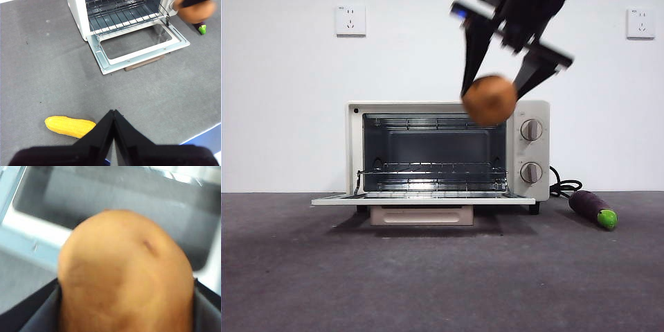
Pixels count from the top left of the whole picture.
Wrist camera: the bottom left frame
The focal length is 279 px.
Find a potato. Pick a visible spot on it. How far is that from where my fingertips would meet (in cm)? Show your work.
Where the fingertips would meet: pixel (128, 284), depth ≈ 13.4 cm
Potato: pixel (127, 296), depth ≈ 9.9 cm
Forward = object depth - fingertip depth = 9.9 - 13.4 = -3.5 cm
Right of the fingertips ≈ 0.0 cm
Down from the fingertips ≈ -0.2 cm
Distance = sqrt(forward^2 + right^2 + down^2) = sqrt((-3.5)^2 + 0.0^2 + (-0.2)^2) = 3.5 cm
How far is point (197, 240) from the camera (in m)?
0.30
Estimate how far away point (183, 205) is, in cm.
31.5
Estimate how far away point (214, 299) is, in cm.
10.9
